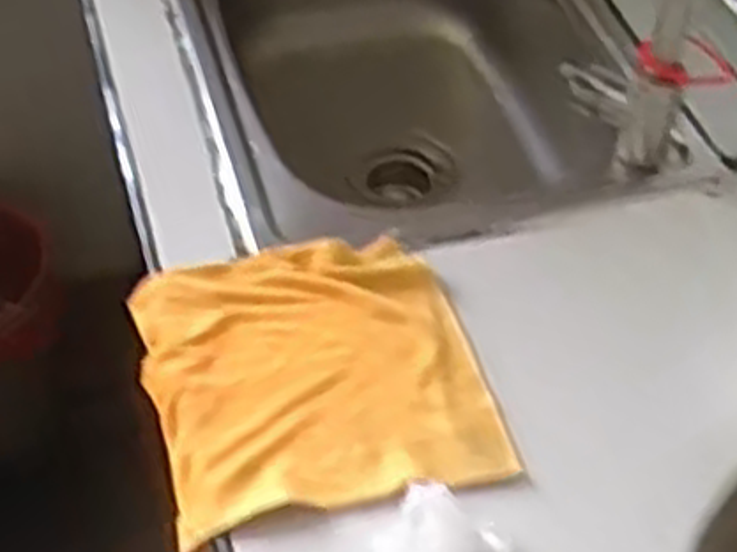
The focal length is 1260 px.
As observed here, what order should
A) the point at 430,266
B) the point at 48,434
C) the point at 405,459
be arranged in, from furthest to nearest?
the point at 48,434
the point at 430,266
the point at 405,459

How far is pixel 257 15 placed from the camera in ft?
4.152

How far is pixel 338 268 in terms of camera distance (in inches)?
35.40

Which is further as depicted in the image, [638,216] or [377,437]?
[638,216]

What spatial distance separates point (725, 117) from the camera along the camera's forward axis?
3.288ft

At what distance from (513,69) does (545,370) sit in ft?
1.645

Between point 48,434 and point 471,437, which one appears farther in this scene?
point 48,434

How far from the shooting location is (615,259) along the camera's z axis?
3.148 ft

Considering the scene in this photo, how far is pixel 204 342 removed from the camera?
863mm

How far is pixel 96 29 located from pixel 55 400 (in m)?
0.829

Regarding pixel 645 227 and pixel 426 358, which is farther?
pixel 645 227

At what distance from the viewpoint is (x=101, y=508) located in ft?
5.286

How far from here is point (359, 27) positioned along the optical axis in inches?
51.34

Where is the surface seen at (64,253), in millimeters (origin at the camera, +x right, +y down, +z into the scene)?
(-425, -32, 1805)

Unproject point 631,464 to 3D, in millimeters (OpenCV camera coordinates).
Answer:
(207, 147, 981)

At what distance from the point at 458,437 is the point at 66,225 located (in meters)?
1.083

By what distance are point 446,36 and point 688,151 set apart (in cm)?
36.1

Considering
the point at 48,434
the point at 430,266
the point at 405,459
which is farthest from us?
the point at 48,434

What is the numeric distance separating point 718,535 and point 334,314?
0.353m

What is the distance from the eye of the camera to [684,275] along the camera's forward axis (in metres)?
0.963

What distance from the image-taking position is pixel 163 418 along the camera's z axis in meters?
0.842

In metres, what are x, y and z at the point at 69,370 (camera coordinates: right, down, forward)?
(-0.429, 0.135, 1.862)

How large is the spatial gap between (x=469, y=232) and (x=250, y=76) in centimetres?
43.6
